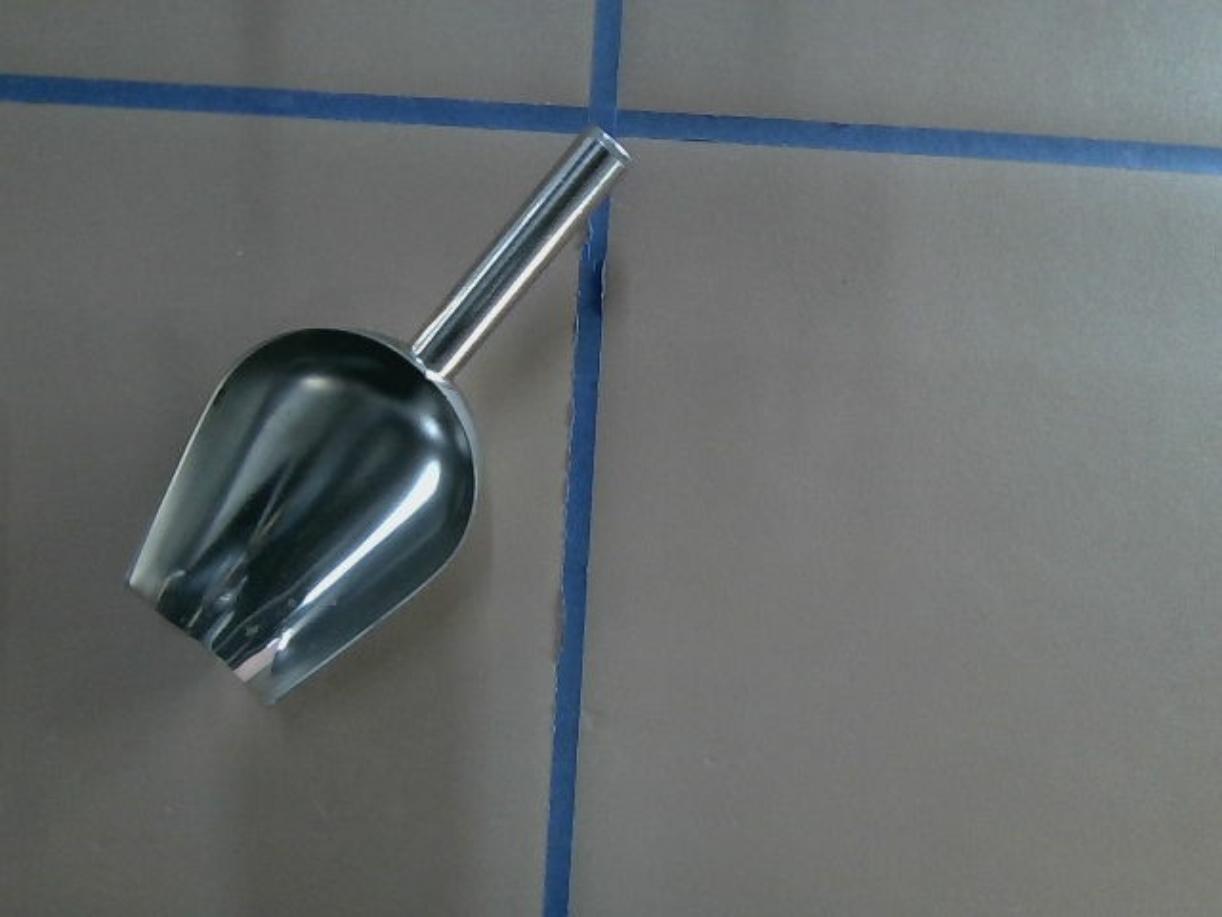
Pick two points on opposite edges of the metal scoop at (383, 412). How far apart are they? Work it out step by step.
Physical span: about 22.9 cm
Edge pixels: (196, 638), (611, 138)
Span in pixels = sqrt((611 - 196)^2 + (638 - 138)^2) = 650 px
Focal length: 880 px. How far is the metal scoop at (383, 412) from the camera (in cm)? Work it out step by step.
Distance = focal length * physical span / span in pixels = 880 * 22.9 / 650 = 31.0 cm
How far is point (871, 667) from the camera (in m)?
0.346
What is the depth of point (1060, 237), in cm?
33.6
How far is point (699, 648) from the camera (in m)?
0.345
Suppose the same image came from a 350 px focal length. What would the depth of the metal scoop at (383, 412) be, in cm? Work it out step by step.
Distance = focal length * physical span / span in pixels = 350 * 22.9 / 650 = 12.3 cm
